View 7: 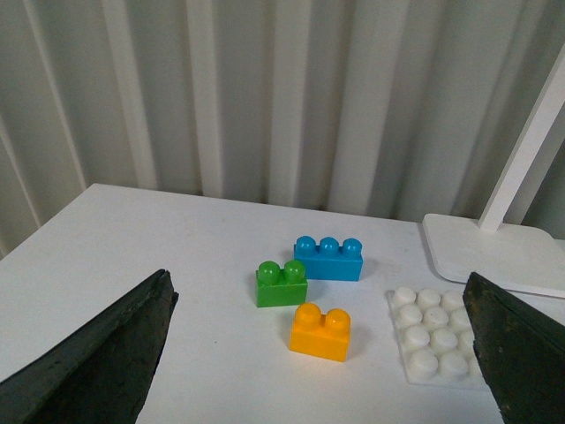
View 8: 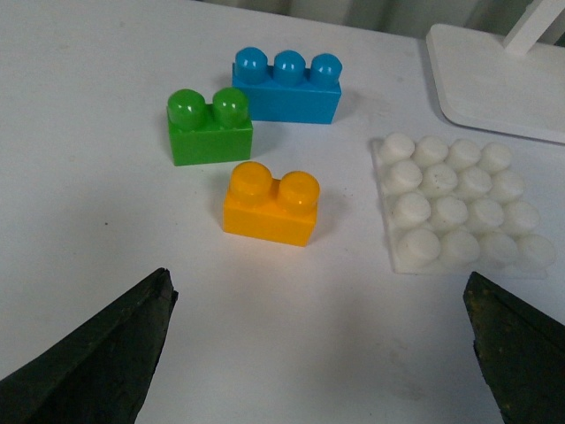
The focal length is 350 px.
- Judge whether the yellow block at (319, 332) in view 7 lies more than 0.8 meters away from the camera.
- No
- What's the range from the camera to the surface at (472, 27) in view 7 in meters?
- 0.521 meters.
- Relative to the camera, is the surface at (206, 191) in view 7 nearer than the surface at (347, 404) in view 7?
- No
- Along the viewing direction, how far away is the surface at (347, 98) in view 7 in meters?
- About 0.591 meters.
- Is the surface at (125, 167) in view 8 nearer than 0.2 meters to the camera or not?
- No
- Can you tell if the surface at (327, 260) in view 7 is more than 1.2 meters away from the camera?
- No
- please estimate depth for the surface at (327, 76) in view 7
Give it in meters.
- Roughly 0.600 meters from the viewpoint.
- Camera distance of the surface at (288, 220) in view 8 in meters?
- Approximately 0.238 meters.
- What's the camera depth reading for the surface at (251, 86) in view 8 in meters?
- The surface at (251, 86) in view 8 sits about 0.298 meters away.
